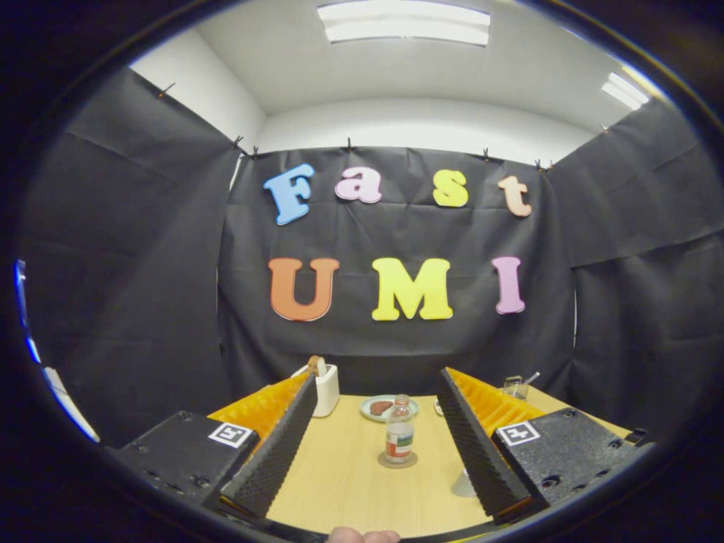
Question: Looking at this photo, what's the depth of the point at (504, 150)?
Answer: 52.0 inches or so.

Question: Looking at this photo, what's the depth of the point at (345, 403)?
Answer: 29.9 inches or so.

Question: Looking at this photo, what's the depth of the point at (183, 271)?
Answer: 32.2 inches or so.

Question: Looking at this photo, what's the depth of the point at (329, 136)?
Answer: 62.7 inches or so.

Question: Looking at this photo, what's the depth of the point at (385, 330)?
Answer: 37.7 inches or so.

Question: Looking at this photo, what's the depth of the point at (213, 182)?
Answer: 38.7 inches or so.

